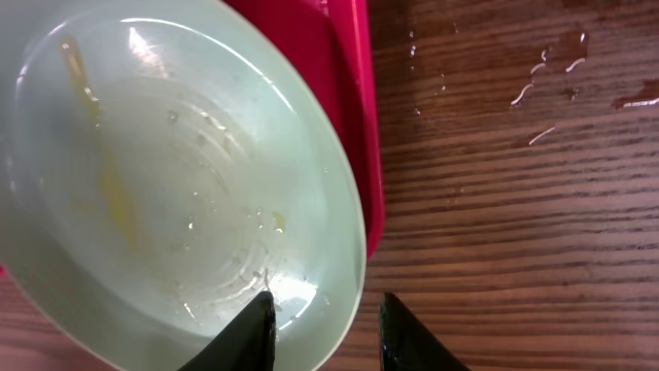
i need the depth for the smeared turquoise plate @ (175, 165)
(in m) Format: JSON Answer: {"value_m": 0.132}
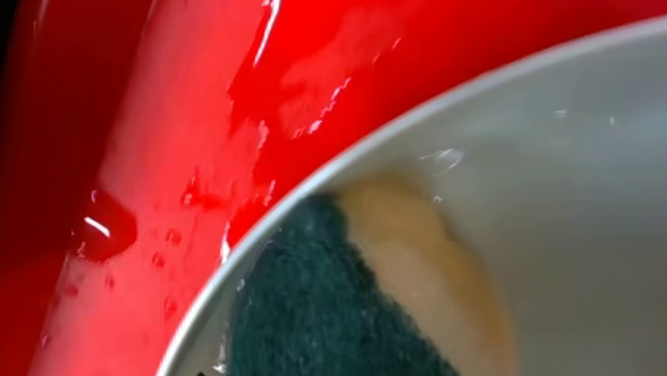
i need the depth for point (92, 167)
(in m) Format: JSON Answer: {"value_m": 0.093}
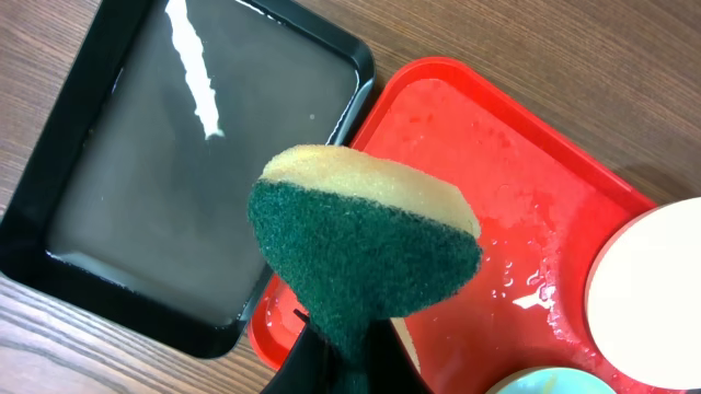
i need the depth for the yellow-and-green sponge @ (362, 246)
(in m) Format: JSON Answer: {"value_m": 0.075}
